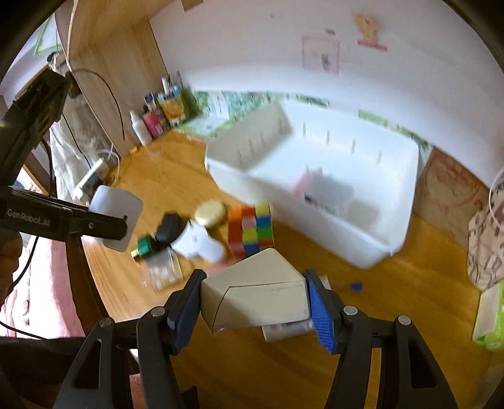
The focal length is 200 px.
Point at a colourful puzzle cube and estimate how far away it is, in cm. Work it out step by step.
Location: (251, 225)
Edges: (228, 234), (272, 227)
Span in pixels = √((272 − 228)² + (234 − 227)²) = 45 px
Real span ≈ 5.3 cm
Depth = focal length × real span / span in pixels = 200 × 5.3 / 45 = 23.6 cm
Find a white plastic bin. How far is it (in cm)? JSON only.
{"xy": [258, 161], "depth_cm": 37.9}
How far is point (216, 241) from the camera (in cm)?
29.2
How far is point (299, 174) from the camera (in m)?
0.34
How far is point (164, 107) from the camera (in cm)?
49.7
